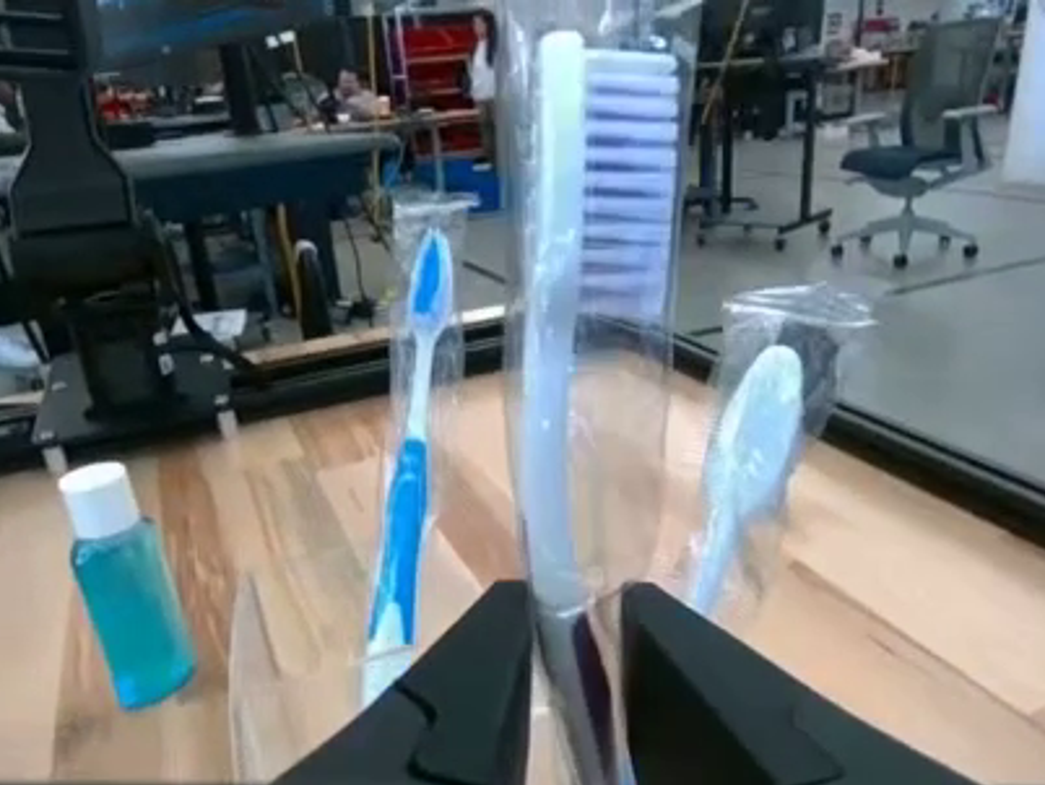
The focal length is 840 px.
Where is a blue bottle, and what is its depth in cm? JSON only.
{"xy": [120, 570], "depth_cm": 29.9}
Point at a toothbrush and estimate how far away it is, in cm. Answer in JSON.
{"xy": [393, 627], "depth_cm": 23.8}
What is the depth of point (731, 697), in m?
0.072
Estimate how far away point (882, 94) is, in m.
5.439
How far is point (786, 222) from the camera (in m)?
5.138
